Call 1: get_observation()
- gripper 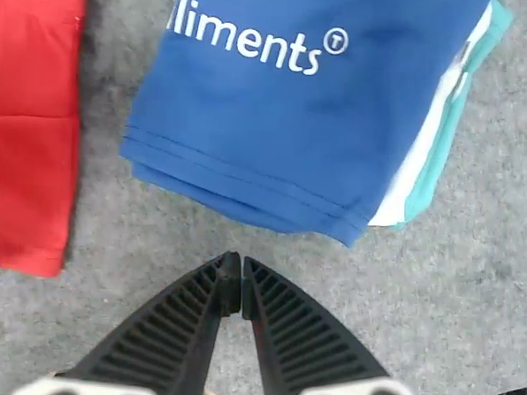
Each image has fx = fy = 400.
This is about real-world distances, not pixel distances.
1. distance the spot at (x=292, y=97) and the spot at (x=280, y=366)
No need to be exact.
It's about 6 inches.
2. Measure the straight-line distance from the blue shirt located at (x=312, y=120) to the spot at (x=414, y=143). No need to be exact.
It's about 2 inches.
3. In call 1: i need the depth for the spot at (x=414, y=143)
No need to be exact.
The depth is 8 inches.
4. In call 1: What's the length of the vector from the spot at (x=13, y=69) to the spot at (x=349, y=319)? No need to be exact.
Just about 10 inches.
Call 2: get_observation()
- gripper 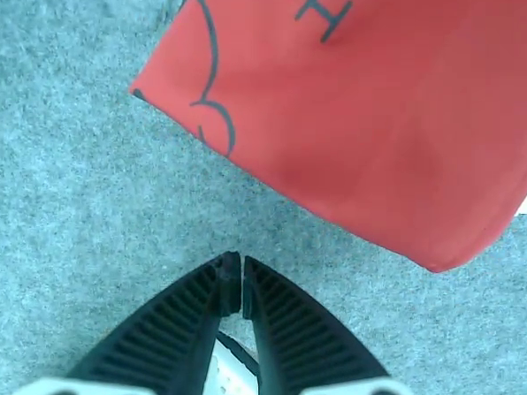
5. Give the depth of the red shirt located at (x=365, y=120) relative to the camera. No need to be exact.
Somewhere near 6 inches.
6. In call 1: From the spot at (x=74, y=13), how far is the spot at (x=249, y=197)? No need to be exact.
Around 5 inches, point to point.
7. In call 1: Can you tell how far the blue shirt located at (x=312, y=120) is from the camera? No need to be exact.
It's about 8 inches away.
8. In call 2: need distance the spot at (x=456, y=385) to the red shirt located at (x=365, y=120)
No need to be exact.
approx 9 inches
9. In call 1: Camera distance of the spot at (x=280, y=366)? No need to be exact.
I'd say 3 inches.
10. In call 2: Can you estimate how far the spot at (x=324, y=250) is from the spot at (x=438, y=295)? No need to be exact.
It comes to 3 inches.
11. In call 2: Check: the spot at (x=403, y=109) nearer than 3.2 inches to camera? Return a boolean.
false
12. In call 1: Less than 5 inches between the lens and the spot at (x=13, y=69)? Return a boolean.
false
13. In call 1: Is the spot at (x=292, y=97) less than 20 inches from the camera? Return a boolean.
true
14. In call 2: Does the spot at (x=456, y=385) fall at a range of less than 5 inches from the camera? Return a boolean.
false
